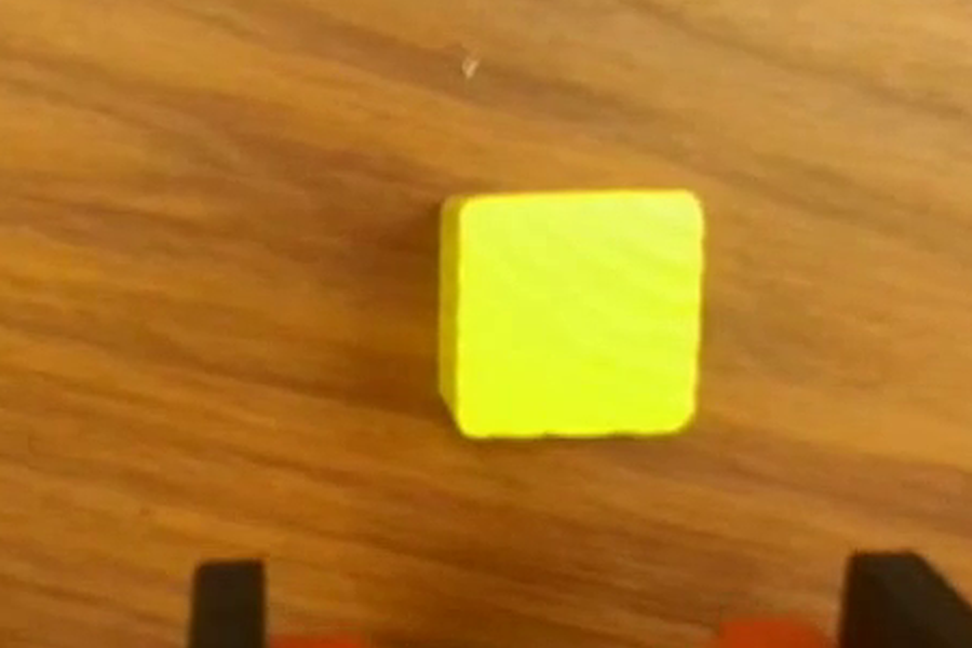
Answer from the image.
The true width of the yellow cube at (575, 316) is 3.2 centimetres.
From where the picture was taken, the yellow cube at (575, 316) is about 19.3 centimetres away.
